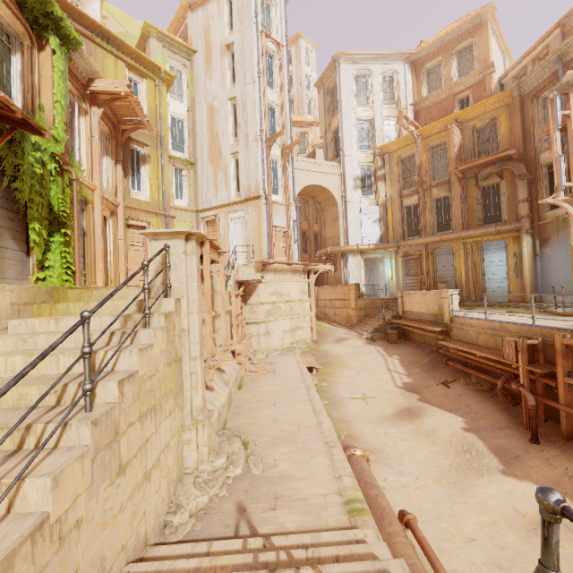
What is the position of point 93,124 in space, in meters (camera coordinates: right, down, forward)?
(-8.11, -6.80, 12.05)

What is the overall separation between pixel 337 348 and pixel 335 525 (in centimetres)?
1312

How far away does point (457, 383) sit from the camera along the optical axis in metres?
11.1

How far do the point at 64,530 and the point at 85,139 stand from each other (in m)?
14.0

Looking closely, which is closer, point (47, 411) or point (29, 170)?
point (47, 411)

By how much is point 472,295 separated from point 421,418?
1267 cm

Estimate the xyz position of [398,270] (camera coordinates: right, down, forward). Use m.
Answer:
(9.05, -1.26, 23.08)

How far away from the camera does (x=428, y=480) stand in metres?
7.16

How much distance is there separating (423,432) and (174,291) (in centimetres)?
851

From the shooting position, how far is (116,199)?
13.7m

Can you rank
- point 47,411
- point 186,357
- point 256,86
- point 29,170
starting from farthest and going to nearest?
point 256,86
point 29,170
point 186,357
point 47,411

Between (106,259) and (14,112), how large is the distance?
848cm

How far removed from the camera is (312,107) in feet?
147

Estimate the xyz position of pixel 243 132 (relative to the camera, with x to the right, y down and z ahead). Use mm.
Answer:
(-2974, -10518, 19625)

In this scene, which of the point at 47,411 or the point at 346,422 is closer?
the point at 47,411

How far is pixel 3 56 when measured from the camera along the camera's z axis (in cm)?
826

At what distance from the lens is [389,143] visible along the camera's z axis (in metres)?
23.0

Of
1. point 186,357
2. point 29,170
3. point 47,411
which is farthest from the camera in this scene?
point 29,170

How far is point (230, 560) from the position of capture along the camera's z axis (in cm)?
313

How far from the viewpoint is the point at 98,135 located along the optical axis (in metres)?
12.1

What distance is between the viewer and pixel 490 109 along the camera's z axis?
1836 cm

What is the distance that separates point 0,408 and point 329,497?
458 cm

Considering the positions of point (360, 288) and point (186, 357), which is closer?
point (186, 357)
